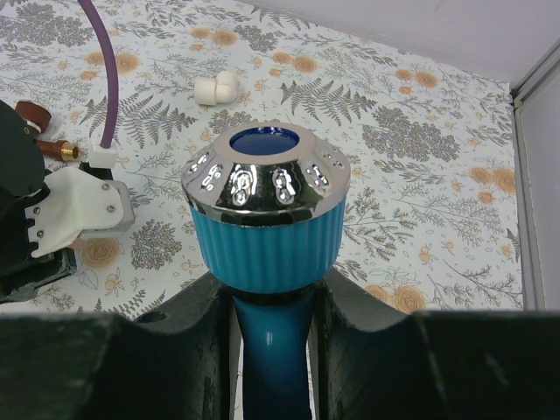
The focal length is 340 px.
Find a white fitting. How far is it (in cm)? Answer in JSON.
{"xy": [220, 89], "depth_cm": 48.3}
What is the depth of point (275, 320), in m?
0.089
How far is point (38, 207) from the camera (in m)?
0.260
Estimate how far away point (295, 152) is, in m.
0.072
